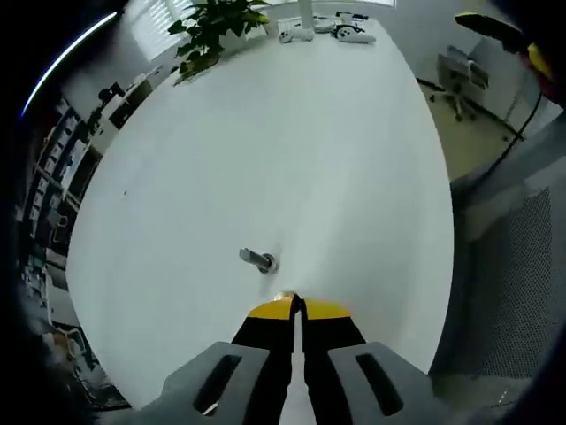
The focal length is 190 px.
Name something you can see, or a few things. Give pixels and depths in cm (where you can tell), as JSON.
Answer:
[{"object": "washer", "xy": [286, 294]}, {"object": "threaded stud", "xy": [258, 259], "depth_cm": 14.9}, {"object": "potted plant", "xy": [212, 31]}, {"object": "white table", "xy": [265, 133], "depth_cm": 26.4}]

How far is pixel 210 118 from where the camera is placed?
31.8 cm

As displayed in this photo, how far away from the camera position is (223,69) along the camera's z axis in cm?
45.3

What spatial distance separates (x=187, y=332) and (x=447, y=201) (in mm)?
361

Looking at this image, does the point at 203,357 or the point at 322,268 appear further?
the point at 322,268

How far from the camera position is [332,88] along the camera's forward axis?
289mm

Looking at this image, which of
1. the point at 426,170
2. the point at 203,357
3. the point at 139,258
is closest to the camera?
the point at 203,357

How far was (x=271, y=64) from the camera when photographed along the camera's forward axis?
38.9cm

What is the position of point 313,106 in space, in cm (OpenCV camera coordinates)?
(3.1, -18.1, 27.2)

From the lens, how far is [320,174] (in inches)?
8.57

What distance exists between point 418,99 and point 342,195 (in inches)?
11.05

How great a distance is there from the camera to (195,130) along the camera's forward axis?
313mm

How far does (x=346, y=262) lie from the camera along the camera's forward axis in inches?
6.91

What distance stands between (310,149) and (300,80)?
0.706ft

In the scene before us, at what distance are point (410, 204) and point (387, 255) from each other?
0.067 m

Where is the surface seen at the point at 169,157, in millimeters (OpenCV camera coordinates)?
(-250, -117, 299)

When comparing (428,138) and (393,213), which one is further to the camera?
(428,138)

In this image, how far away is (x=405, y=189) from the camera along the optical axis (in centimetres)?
19.2
